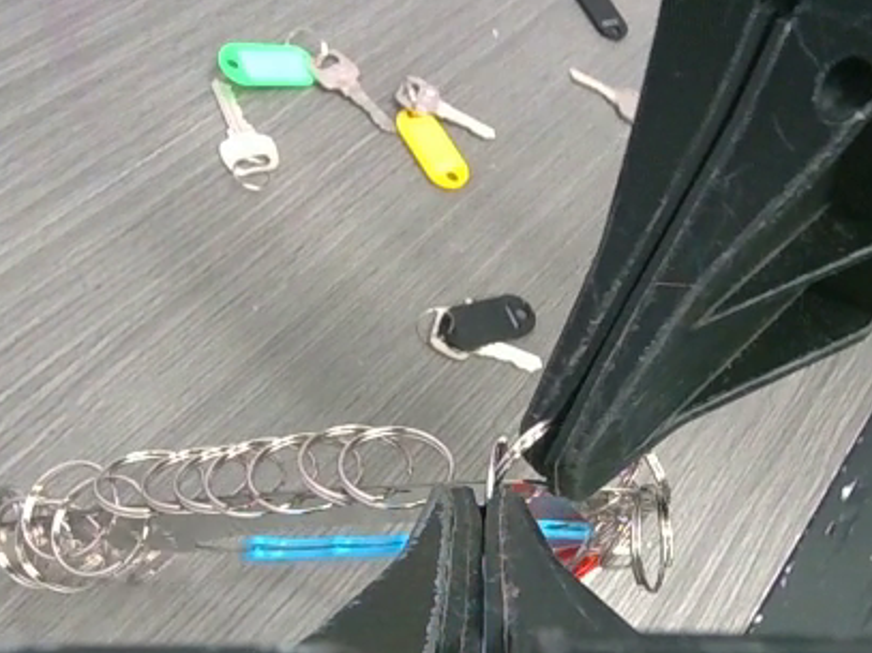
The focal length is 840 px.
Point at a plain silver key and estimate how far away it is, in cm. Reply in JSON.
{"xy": [416, 93], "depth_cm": 41.7}
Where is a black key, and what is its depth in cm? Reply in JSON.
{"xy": [491, 320], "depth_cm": 38.2}
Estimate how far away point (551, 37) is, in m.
0.472
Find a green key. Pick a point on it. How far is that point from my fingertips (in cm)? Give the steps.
Where the fingertips would meet: at (477, 501), depth ≈ 14.9 cm
Green key: at (249, 63), depth ≈ 38.4 cm
Ahead = object depth − fingertip depth = 38.4 − 14.9 = 23.5 cm
Right of the fingertips ≈ -11.0 cm
Down from the fingertips ≈ -17.2 cm
Distance = √(ahead² + right² + down²) = √(23.5² + (-11.0)² + (-17.2)²) = 31.1 cm
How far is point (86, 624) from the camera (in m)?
0.283
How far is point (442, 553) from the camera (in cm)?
10.6
